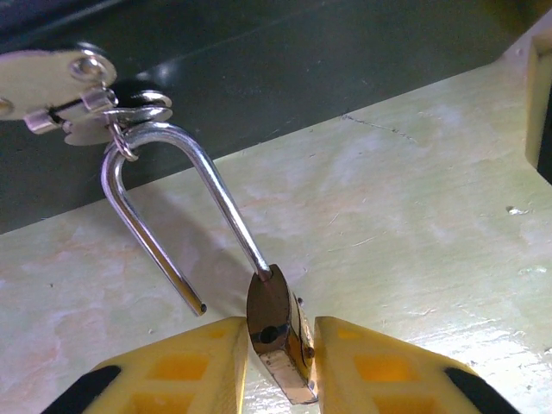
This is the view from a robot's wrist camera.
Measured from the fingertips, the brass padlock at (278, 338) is 1.3 cm away.
